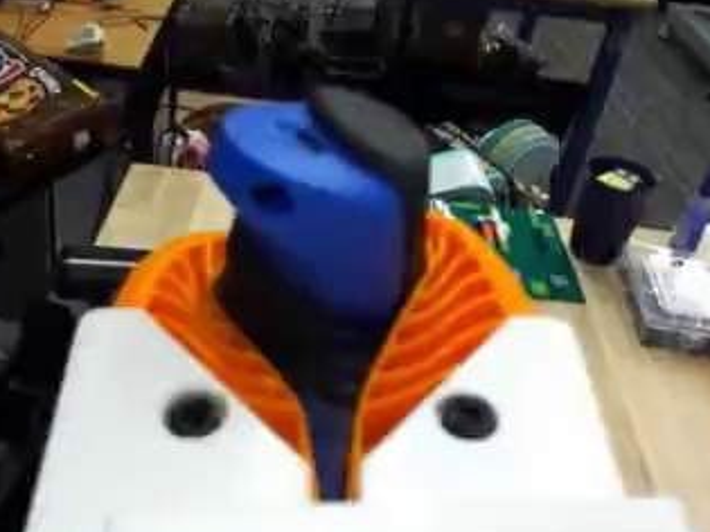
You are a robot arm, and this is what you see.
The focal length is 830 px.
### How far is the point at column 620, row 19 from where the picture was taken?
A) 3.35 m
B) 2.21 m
B)

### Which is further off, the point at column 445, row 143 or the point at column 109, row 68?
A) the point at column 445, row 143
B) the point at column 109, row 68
B)

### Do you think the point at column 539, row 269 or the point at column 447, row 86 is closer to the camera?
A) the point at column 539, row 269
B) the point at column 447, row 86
A)

